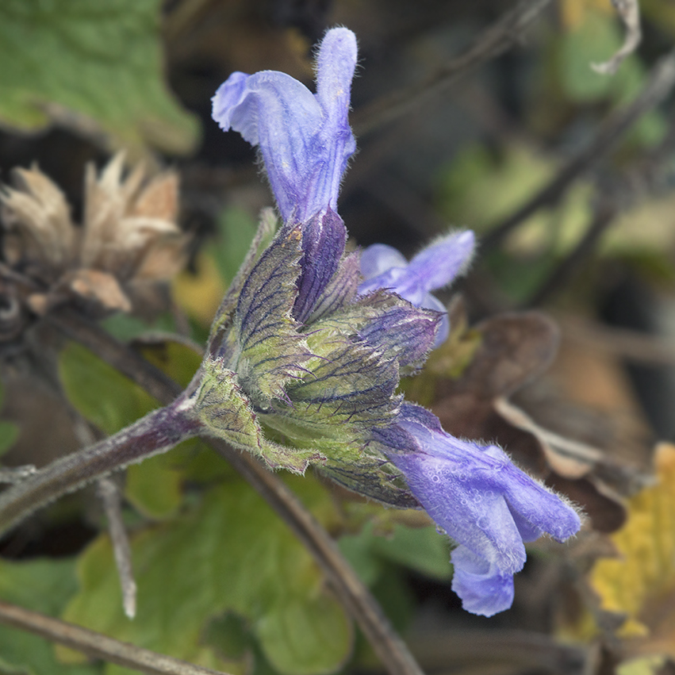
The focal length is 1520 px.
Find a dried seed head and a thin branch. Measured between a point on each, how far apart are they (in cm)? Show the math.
Dried seed head: at (102, 238), depth ~ 11.7 cm
Thin branch: at (594, 147), depth ~ 15.0 cm
Offset in the image plane ~ 4.5 cm
Depth offset = 15.0 - 11.7 = 3.3 cm
Distance = sqrt(offset in the image plane**2 + depth offset**2) = sqrt(4.5**2 + 3.3**2) = 5.6 cm
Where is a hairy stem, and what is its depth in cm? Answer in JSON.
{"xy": [77, 473], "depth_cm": 9.9}
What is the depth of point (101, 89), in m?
0.138
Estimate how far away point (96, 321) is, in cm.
11.8
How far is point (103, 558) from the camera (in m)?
0.119
